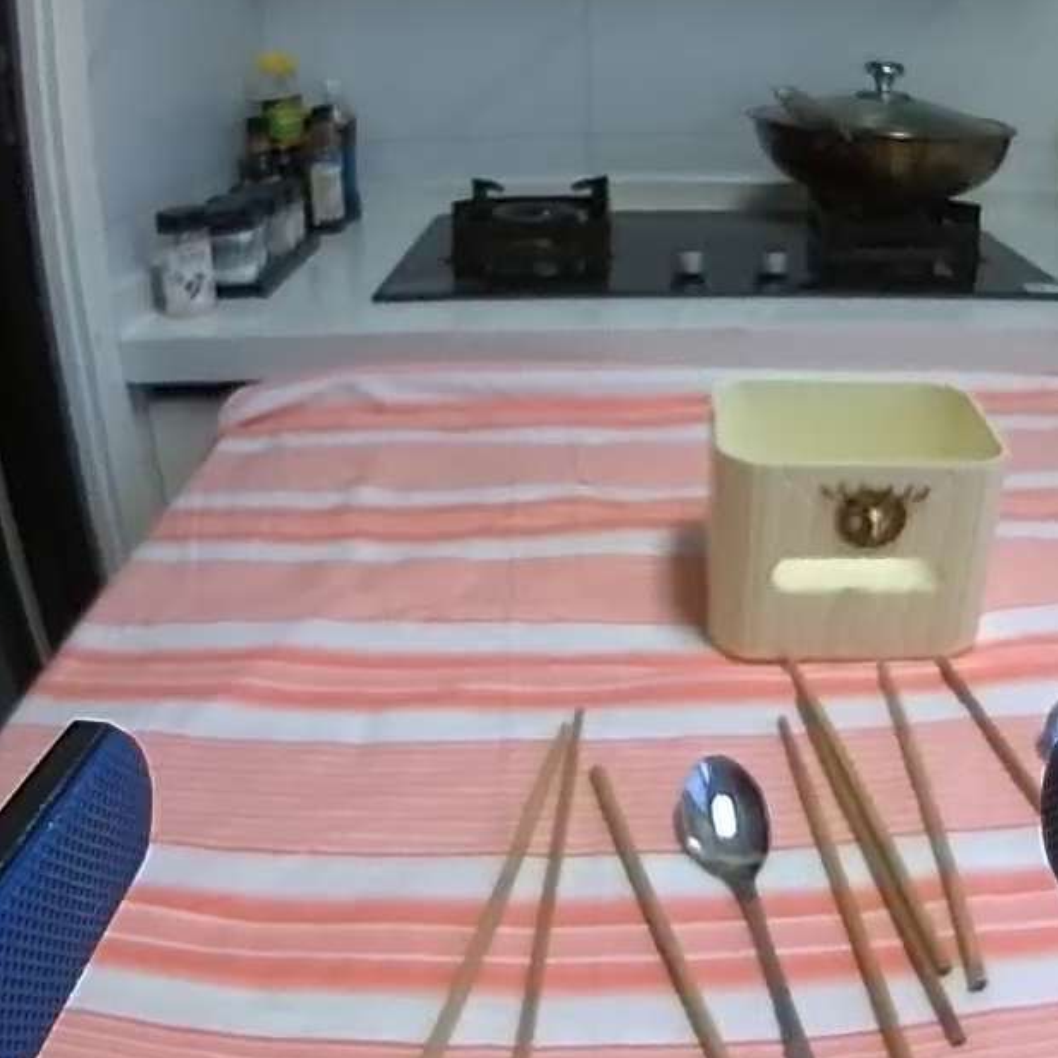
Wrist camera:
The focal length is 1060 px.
The spoon at [721, 808] and the striped cloth at [348, 638] are 26.2 cm apart.
The breadth of the cream utensil holder at [854, 498] is about 15.5 cm.
Between the spoon at [721, 808] and the cream utensil holder at [854, 498], the object deeper in the scene is the cream utensil holder.
